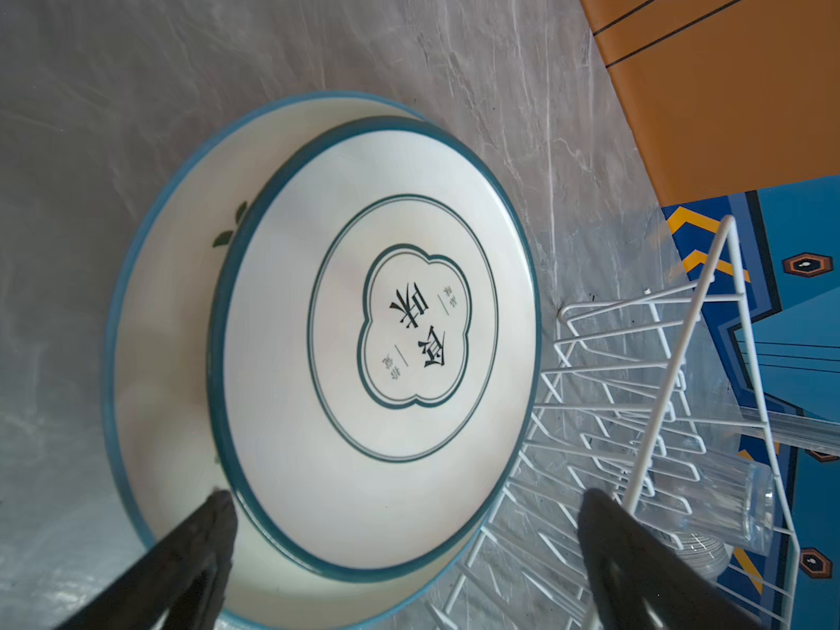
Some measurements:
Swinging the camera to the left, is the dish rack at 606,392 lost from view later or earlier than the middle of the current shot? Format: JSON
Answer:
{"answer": "earlier"}
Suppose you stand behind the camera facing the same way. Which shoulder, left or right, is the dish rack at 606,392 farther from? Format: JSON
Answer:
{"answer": "left"}
